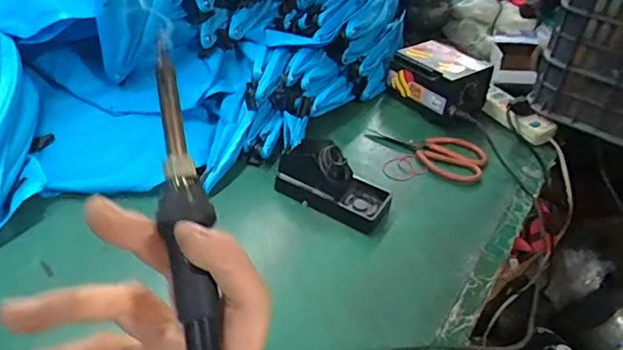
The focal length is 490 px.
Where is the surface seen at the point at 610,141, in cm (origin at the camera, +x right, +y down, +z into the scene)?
(42.1, -4.7, 69.2)

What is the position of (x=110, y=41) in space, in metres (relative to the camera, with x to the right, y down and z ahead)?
(-0.276, -0.182, 0.674)

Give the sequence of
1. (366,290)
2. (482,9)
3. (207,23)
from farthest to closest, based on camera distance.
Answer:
(482,9) > (207,23) > (366,290)

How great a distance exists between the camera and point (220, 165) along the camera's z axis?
2.200 ft

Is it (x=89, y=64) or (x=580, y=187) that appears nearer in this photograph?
(x=89, y=64)

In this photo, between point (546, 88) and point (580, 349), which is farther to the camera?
point (580, 349)

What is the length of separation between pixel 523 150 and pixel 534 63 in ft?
0.434

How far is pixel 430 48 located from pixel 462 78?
3.66 inches

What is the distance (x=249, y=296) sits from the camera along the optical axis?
192 mm

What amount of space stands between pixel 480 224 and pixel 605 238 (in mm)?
484

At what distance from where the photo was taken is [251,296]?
193mm

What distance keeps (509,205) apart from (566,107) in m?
0.163

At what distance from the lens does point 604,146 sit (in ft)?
2.342

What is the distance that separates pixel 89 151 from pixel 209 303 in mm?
563

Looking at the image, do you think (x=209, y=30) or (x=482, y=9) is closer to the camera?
(x=209, y=30)

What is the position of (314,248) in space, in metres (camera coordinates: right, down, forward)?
(0.003, 0.091, 0.609)

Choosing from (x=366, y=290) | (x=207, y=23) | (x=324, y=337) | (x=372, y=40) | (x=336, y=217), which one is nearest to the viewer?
(x=324, y=337)

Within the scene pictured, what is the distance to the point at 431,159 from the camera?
746 millimetres

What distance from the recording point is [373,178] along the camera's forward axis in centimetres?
71.5

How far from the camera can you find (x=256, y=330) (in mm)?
196

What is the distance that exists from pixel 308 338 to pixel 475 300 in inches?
8.13

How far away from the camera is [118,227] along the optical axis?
19.1 cm

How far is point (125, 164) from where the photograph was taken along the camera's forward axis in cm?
67.8
